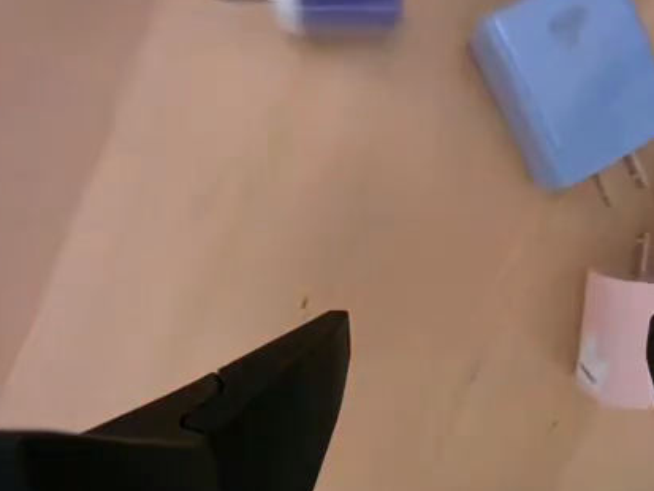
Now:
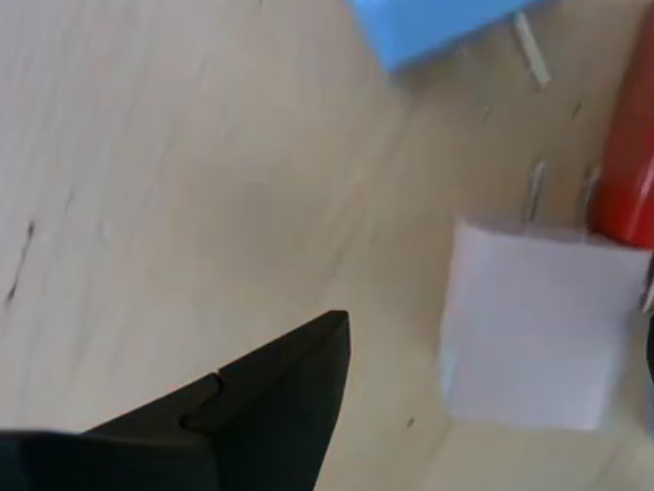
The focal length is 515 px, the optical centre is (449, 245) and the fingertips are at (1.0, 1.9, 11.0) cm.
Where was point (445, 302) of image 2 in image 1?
[577, 331]
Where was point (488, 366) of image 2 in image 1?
[630, 370]
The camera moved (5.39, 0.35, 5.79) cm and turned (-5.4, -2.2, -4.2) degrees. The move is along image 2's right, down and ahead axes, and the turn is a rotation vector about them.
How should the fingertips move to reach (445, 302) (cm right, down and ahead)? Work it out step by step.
Match in image 1: (577, 331)
Lens distortion: small
With the camera's turn undone = (577, 331) rotated by (5.4, 2.2, 4.2) degrees = (592, 292)
Shift in x = 592 - 445 = 147 px
Pixels from centre = 592 - 449 = 143 px
Depth = (focal length · move right - pixels from centre · move ahead) / shift = (515 · 5.39 - 143 · 5.79) / 147 = (2775.85 - 827.97) / 147 = 1947.88 / 147 = 13.3 cm
Right of the camera = (x - centre x) · depth / focal length = (445 - 449) · 13.3 / 515 = -0.1 cm
Down from the camera = (y - centre y) · depth / focal length = (302 - 245) · 13.3 / 515 = 1.5 cm
From the fingertips = (right, down, depth) - fingertips = (-0.1, 1.5, 13.3) - (1.0, 1.9, 11.0) = (-1.1, -0.4, 2.3) cm
Between the fingers? no
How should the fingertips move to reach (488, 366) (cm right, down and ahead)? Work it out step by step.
Match in image 1: (630, 370)
Lens distortion: small
With the camera's turn undone = (630, 370) rotated by (5.4, 2.2, 4.2) degrees = (641, 334)
Shift in x = 641 - 488 = 153 px
Pixels from centre = 641 - 449 = 192 px
Depth = (focal length · move right - pixels from centre · move ahead) / shift = (515 · 5.39 - 192 · 5.79) / 153 = (2775.85 - 1111.68) / 153 = 1664.17 / 153 = 10.9 cm
Right of the camera = (x - centre x) · depth / focal length = (488 - 449) · 10.9 / 515 = 0.8 cm
Down from the camera = (y - centre y) · depth / focal length = (366 - 245) · 10.9 / 515 = 2.6 cm
From the fingertips = (right, down, depth) - fingertips = (0.8, 2.6, 10.9) - (1.0, 1.9, 11.0) = (-0.2, 0.7, -0.1) cm
Between the fingers? yes
